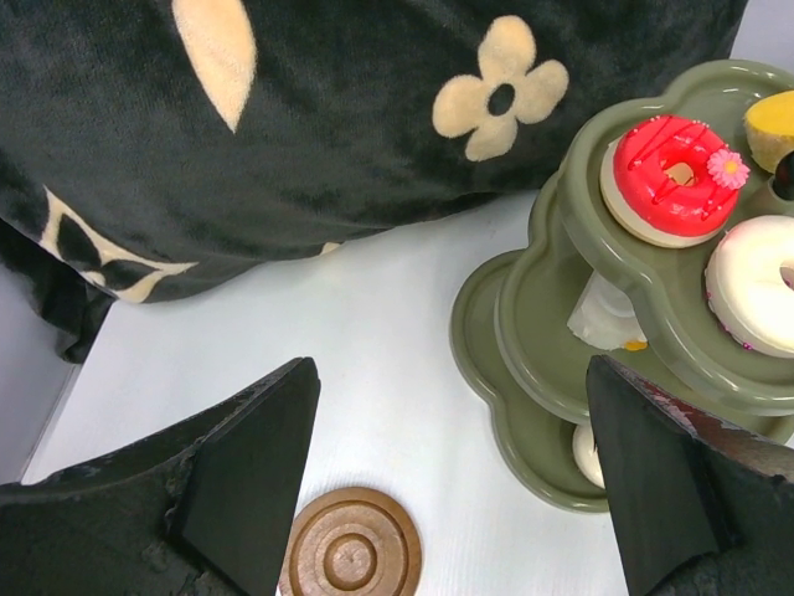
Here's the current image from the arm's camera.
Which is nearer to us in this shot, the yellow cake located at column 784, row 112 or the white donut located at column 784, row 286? the white donut
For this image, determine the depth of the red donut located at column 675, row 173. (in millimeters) 266 mm
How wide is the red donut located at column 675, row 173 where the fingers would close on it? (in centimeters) 6 cm
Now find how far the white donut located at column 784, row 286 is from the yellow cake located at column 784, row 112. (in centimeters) 11 cm
